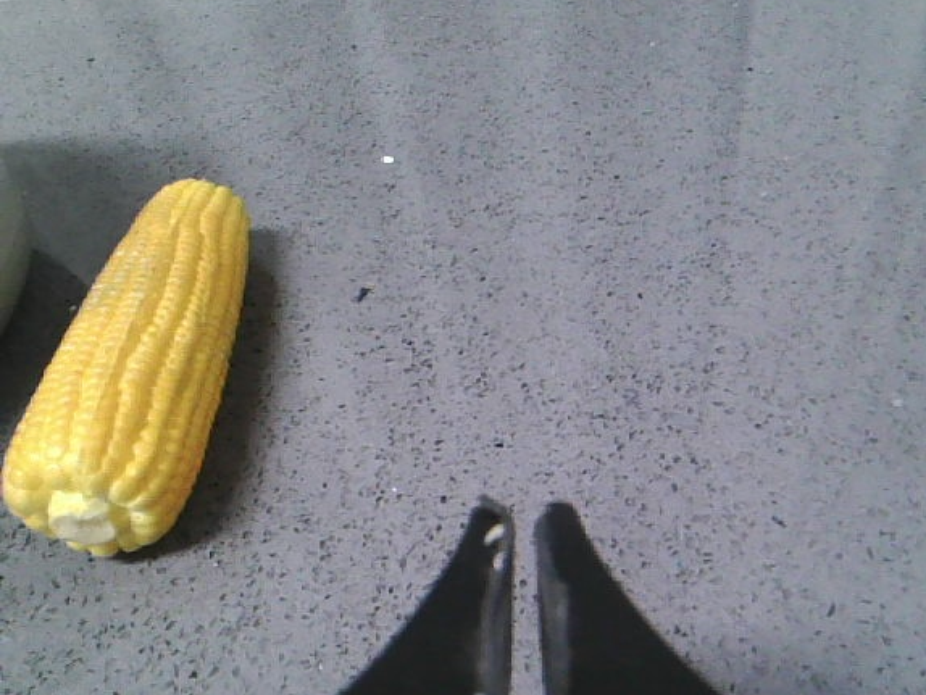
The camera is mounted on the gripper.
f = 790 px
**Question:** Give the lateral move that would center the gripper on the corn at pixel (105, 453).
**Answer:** left: 11.0 cm

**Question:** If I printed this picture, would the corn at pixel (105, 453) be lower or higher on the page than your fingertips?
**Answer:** higher

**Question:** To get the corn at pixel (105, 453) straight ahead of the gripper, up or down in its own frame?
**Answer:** down

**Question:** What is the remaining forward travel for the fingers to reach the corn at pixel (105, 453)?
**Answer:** about 9.2 cm

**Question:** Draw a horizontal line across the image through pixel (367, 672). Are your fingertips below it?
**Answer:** no

